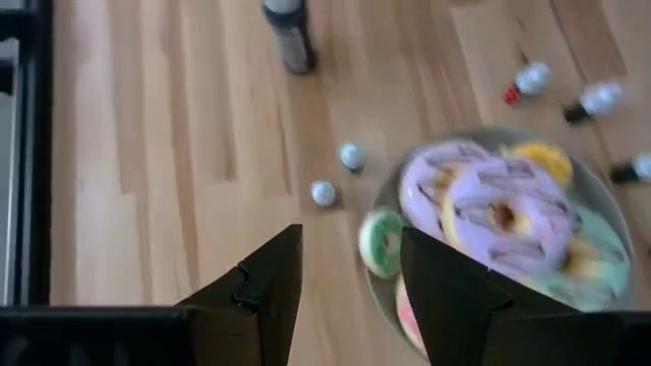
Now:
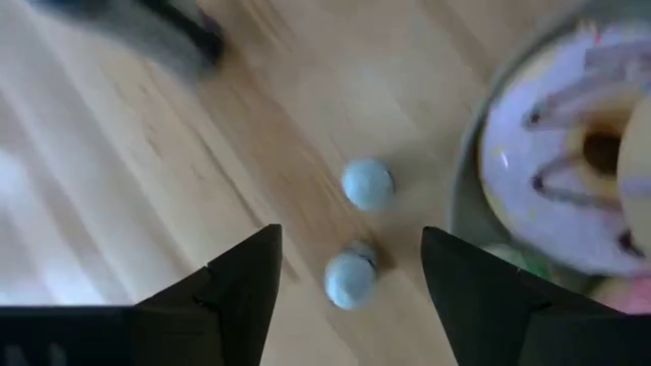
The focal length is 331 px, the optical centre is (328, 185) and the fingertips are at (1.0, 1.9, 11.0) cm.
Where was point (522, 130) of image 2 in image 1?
[424, 165]
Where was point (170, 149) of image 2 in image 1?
[259, 99]
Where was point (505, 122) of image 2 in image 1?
[420, 160]
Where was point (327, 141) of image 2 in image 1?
[341, 133]
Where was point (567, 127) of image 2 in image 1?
[440, 172]
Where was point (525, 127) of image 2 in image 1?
[427, 165]
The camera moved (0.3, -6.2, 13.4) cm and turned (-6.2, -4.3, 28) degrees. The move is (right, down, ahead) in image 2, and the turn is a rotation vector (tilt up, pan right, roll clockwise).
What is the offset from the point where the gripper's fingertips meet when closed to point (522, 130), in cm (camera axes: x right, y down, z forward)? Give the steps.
Same point in image 1: (424, 165)
Lens distortion: small
Without the rotation = (424, 165) rotated by (6.2, 4.3, -28) degrees = (422, 78)
Shift in x = 422 - 522 = -100 px
Pixels from centre = 422 - 328 = 94 px
Depth = (focal length * move right - pixels from centre * move ahead) / shift = (331 * 0.3 - 94 * 13.4) / (-100) = (99.3 - 1259.6) / (-100) = -1160.3 / (-100) = 11.6 cm
Right of the camera = (x - centre x) * depth / focal length = (522 - 328) * 11.6 / 331 = 6.8 cm
Down from the camera = (y - centre y) * depth / focal length = (130 - 185) * 11.6 / 331 = -1.9 cm
Offset = (right, down, depth) - fingertips = (6.8, -1.9, 11.6) - (1.0, 1.9, 11.0) = (5.8, -3.8, 0.6) cm
Between the fingers? no
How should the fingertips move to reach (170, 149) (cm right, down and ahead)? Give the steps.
Same point in image 1: (259, 99)
Lens distortion: small
Without the rotation = (259, 99) rotated by (6.2, 4.3, -28) degrees = (241, 100)
Shift in x = 241 - 170 = 71 px
Pixels from centre = 241 - 328 = -87 px
Depth = (focal length * move right - pixels from centre * move ahead) / shift = (331 * 0.3 - (-87) * 13.4) / 71 = (99.3 - (-1165.8)) / 71 = 1265.1 / 71 = 17.8 cm
Right of the camera = (x - centre x) * depth / focal length = (170 - 328) * 17.8 / 331 = -8.5 cm
Down from the camera = (y - centre y) * depth / focal length = (149 - 185) * 17.8 / 331 = -1.9 cm
Offset = (right, down, depth) - fingertips = (-8.5, -1.9, 17.8) - (1.0, 1.9, 11.0) = (-9.5, -3.8, 6.8) cm
Between the fingers? no
